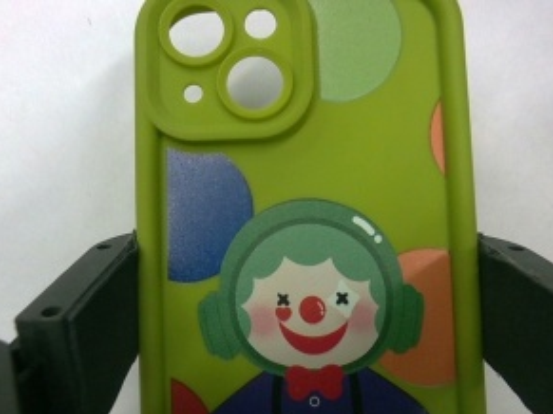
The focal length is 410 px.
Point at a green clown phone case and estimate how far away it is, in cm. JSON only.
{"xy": [310, 327], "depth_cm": 8.2}
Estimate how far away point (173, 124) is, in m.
0.084
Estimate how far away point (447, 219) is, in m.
0.084
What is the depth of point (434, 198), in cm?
8.4
